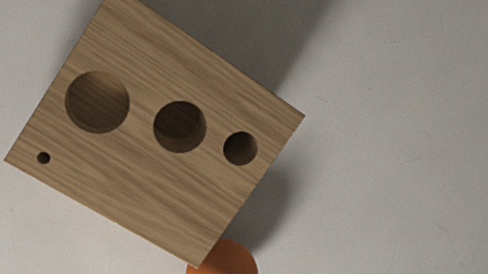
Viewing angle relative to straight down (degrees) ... 17 deg
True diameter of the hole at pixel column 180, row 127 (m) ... 0.025 m
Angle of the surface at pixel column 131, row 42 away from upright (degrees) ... 90 deg
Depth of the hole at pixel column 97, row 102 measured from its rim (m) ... 0.012 m
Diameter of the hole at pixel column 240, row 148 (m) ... 0.017 m
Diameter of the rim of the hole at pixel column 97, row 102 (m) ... 0.028 m
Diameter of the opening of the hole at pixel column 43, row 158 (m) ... 0.006 m
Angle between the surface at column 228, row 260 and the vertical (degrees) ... 39 deg
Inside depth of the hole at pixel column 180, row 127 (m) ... 0.032 m
